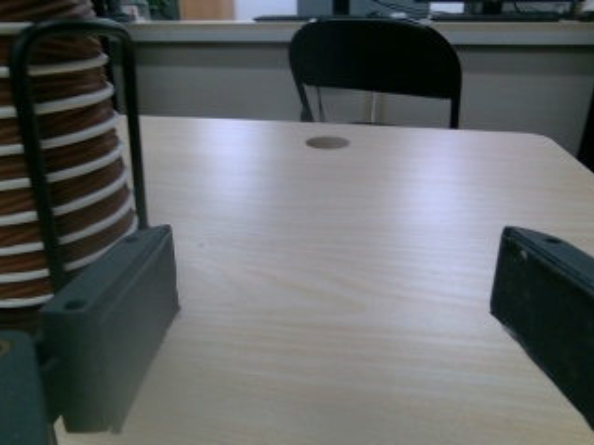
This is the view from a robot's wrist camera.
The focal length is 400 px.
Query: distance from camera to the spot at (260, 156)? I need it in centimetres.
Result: ~41.5 centimetres
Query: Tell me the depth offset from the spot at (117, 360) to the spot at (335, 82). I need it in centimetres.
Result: ~97.4 centimetres
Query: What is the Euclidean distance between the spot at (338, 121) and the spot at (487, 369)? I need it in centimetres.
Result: ~152.1 centimetres
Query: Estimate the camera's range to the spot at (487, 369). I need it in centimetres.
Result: ~16.9 centimetres
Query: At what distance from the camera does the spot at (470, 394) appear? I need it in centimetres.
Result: ~15.9 centimetres
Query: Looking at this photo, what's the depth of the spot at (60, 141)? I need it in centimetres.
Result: ~16.5 centimetres
